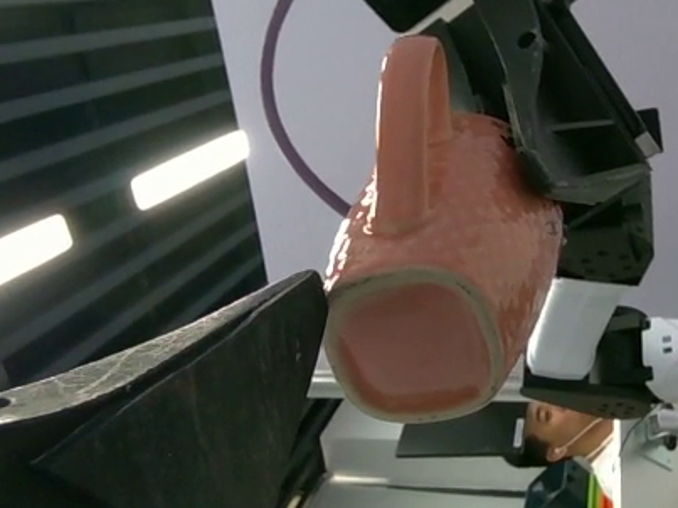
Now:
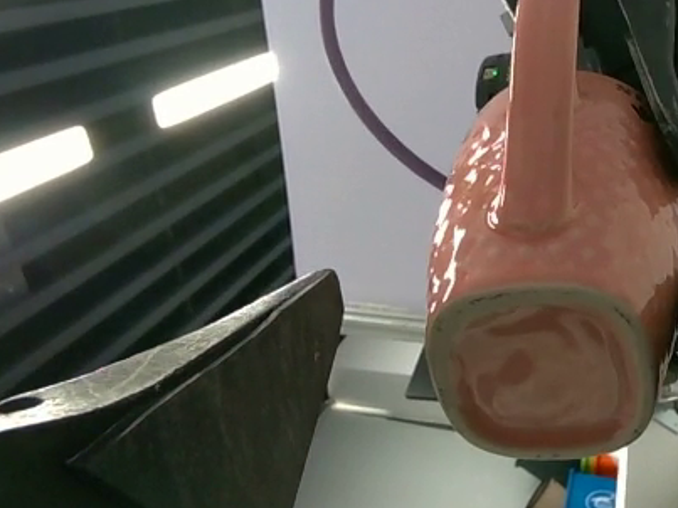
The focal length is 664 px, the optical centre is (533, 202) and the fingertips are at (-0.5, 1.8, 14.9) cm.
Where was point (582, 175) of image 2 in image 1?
[444, 189]
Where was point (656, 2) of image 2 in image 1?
[527, 53]
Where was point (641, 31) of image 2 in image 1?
[514, 77]
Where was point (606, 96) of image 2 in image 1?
[480, 131]
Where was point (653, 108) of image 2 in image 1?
[514, 136]
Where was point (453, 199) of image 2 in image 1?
[351, 219]
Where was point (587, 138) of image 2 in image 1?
[454, 162]
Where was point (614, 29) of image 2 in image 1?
[496, 78]
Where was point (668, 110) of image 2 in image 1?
[524, 135]
